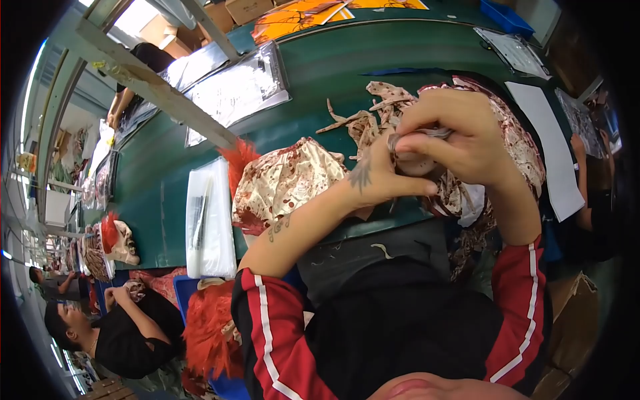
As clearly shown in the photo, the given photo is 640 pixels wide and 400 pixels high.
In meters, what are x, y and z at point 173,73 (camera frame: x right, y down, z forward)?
(-0.804, -0.749, 0.777)

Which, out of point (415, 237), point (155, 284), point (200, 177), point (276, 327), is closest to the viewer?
point (276, 327)

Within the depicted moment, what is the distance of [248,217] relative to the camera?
0.425 m

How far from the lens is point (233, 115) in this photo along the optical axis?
1.920 feet

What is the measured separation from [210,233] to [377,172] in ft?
1.637

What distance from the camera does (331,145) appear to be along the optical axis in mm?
486

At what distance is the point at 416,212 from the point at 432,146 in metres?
0.304

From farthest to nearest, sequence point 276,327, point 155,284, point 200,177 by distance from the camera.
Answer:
point 155,284 > point 200,177 > point 276,327

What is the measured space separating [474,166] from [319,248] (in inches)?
18.94

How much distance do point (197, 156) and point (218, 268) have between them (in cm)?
37.1

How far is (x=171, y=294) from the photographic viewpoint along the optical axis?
72.0 centimetres

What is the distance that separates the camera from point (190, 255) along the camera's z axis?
52.0 centimetres

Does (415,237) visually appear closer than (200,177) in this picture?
Yes

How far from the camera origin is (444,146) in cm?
13.7

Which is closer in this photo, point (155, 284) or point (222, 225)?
point (222, 225)

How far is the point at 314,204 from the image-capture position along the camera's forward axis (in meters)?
0.286

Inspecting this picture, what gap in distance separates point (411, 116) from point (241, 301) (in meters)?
0.343

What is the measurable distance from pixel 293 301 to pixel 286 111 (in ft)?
1.621

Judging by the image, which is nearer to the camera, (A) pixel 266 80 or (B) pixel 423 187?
(B) pixel 423 187

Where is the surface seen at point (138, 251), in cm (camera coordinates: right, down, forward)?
(-74.2, 19.6, 60.8)

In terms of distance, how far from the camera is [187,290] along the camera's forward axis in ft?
2.030

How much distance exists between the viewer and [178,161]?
0.613m

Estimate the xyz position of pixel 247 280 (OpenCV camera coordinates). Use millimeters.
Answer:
(-108, 121, 301)
